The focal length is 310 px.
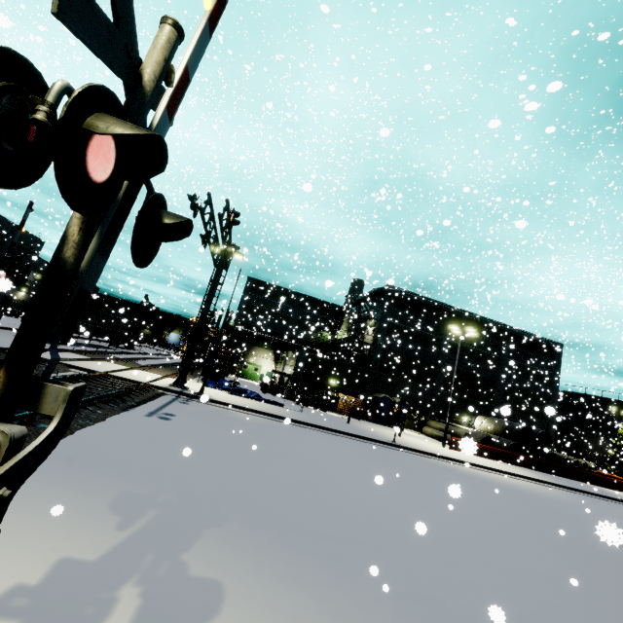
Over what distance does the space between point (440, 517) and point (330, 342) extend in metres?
31.6

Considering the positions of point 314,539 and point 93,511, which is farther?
point 314,539

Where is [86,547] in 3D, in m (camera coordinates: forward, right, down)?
(3.90, -2.82, 2.96)

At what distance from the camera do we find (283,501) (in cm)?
689

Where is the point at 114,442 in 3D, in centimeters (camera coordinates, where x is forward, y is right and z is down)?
(769, -486, 323)

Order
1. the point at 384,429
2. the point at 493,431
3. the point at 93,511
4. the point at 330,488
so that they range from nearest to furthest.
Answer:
the point at 93,511 → the point at 330,488 → the point at 384,429 → the point at 493,431

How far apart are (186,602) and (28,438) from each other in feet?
17.7

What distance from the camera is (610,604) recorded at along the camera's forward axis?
6270mm

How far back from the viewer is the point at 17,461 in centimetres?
186

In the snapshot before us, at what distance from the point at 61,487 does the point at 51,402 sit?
14.1ft

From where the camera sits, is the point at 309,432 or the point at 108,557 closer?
the point at 108,557

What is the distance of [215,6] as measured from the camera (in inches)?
138

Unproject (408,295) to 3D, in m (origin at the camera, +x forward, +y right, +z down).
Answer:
(34.25, 10.65, -1.77)

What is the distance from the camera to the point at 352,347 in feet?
133

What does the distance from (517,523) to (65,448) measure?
13.1 metres

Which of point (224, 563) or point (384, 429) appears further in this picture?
point (384, 429)

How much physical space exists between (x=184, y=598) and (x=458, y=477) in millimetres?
15545

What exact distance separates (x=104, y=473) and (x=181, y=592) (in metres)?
3.41

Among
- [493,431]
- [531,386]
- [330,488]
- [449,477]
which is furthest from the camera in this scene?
[531,386]

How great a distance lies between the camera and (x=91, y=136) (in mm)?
1794

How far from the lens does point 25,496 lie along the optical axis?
4594 millimetres

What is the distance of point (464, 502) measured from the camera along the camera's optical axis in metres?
10.9

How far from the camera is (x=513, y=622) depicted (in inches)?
187
